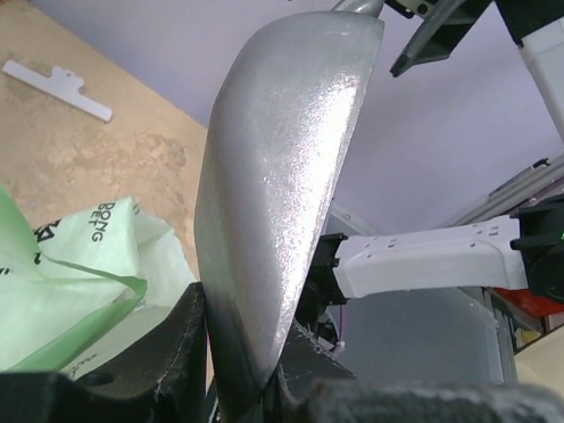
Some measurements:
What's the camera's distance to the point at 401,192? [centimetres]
Approximately 81.4 cm.
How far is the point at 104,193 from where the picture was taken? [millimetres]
Approximately 573 mm.
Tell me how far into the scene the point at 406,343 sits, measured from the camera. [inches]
Approximately 30.1 in.
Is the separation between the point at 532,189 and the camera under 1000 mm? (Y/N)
Y.
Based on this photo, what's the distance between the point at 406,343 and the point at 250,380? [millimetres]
Approximately 735 mm.
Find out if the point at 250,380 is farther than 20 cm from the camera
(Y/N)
N.
